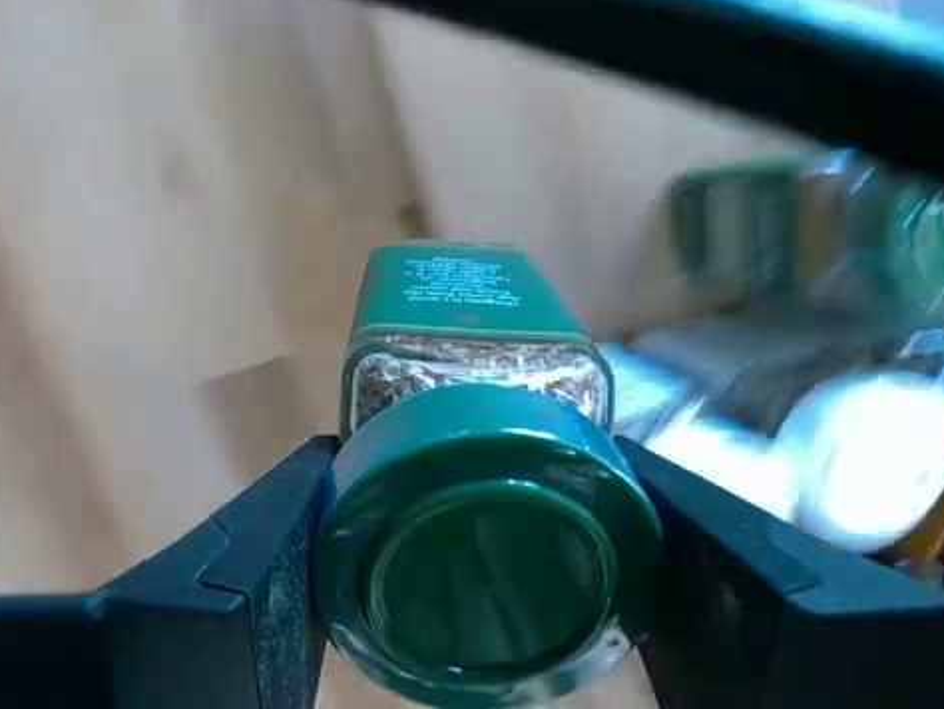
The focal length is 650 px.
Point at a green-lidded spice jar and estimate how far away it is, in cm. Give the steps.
Pixel: (471, 538)
Opposite edges: (337, 458), (651, 504)
Size in the image = √((651 − 337)² + (504 − 458)²) = 317 px
Actual size ≈ 3.8 cm
Distance from the camera = focal length × actual size ÷ size in the image = 650 × 3.8 ÷ 317 = 7.8 cm
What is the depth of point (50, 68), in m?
0.26
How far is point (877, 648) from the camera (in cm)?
4.9
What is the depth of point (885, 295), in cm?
17.2
